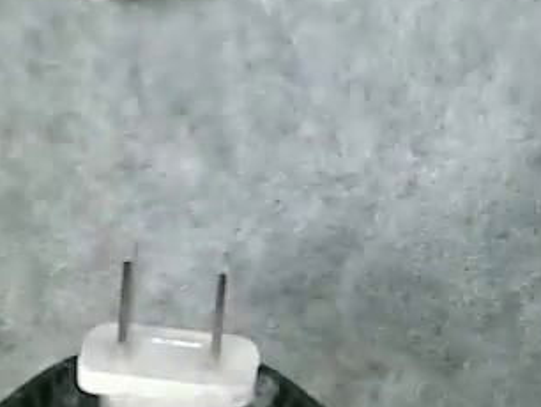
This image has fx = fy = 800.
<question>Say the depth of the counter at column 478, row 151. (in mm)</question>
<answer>The camera is 192 mm from the counter at column 478, row 151.</answer>
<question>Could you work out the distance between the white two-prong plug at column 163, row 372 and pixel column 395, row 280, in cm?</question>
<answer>Best guess: 9.2 cm.</answer>
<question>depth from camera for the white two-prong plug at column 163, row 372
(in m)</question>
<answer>It's 0.120 m away.</answer>
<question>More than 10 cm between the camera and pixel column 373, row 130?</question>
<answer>yes</answer>
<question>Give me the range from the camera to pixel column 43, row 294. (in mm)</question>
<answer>About 182 mm.</answer>
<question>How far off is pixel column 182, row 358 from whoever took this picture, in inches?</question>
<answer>Looks like 4.9 in.</answer>
